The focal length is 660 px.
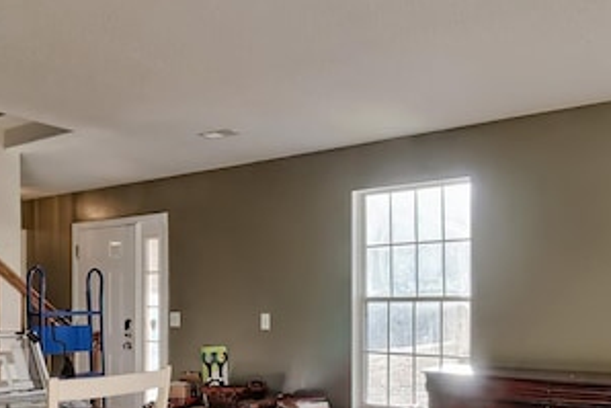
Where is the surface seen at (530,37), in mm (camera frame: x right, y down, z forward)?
(976, -710, 2871)

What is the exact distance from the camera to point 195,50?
317 centimetres

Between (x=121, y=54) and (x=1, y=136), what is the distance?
236 cm

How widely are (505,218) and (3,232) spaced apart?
3.53 metres

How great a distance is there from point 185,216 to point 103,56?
2828 millimetres

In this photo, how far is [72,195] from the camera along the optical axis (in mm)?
7017

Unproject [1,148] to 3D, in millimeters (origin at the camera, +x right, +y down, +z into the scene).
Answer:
(-2164, -368, 5171)

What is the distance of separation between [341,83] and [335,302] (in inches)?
75.3

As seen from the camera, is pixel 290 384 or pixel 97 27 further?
pixel 290 384

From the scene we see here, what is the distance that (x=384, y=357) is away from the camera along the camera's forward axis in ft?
15.2

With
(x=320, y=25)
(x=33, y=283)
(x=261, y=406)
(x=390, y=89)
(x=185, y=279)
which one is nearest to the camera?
(x=320, y=25)

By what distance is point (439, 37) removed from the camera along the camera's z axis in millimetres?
2909

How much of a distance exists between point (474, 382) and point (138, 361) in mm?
3748

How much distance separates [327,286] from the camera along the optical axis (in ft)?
16.2

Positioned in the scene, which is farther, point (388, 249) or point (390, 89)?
point (388, 249)

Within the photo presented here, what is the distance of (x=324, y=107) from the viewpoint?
13.0 ft

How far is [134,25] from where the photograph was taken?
293 cm

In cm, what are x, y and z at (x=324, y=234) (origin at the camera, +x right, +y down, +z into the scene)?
(16, 24, 499)

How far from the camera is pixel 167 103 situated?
3994mm

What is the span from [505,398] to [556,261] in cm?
91

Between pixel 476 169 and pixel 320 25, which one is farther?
pixel 476 169

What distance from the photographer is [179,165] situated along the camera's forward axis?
224 inches

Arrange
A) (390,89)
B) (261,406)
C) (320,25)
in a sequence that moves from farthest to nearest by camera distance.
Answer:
(261,406), (390,89), (320,25)
